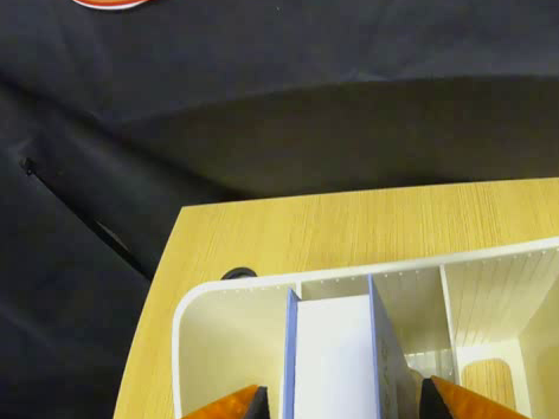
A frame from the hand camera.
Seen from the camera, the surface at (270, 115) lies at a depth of 0.387 m.
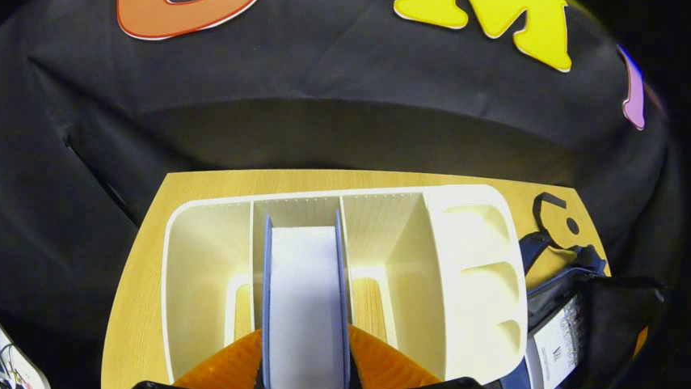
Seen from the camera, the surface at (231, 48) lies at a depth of 0.283 m.
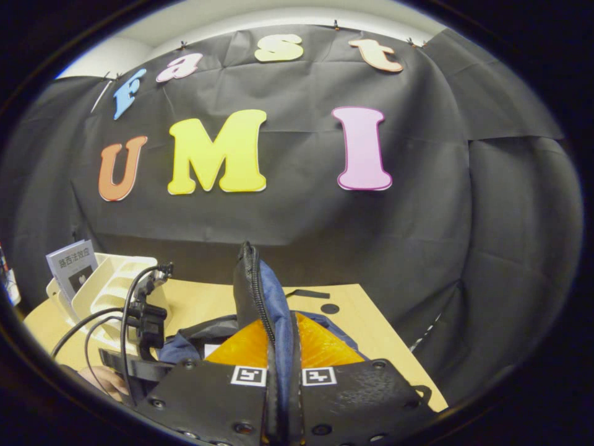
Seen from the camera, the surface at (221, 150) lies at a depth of 0.589 m.
